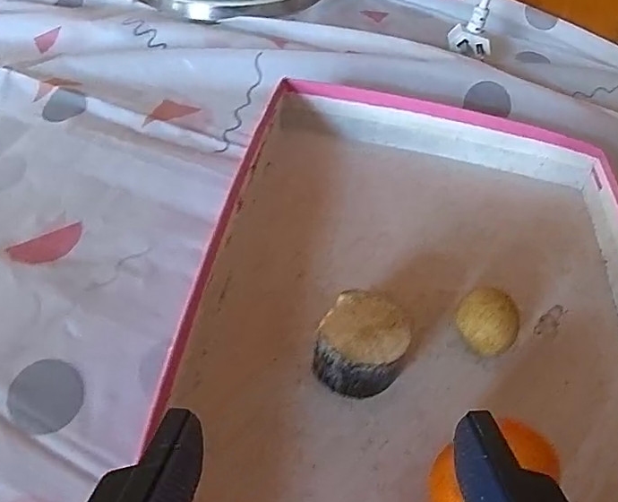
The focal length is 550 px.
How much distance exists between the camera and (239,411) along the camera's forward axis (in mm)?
183

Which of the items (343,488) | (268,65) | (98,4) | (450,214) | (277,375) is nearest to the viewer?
(343,488)

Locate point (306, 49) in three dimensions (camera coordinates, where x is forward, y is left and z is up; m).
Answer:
(0.337, 0.002, 0.129)

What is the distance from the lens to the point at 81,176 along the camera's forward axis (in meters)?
0.265

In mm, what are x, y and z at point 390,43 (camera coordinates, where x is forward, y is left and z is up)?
(344, -53, 138)

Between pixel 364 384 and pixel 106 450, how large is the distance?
0.091 metres

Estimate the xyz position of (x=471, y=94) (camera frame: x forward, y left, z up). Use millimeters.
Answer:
(323, -100, 98)

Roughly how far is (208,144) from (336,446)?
0.178 meters

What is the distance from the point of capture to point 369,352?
176mm

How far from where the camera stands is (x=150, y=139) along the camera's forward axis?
287 millimetres

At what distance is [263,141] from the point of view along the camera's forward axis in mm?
260

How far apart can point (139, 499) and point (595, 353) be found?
0.665 ft

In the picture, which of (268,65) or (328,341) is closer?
(328,341)

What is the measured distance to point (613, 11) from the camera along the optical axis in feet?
1.337

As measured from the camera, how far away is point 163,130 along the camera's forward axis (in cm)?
29.3

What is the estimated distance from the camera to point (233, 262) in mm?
223

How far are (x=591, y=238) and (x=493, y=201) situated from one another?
57 mm

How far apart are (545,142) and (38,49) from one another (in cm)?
35.5

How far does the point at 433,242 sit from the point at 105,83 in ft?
0.737

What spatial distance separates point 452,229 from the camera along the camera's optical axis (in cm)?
25.7

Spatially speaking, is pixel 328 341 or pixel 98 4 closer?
pixel 328 341

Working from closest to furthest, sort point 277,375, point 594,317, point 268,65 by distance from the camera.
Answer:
point 277,375
point 594,317
point 268,65

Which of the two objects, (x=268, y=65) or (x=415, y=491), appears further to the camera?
(x=268, y=65)
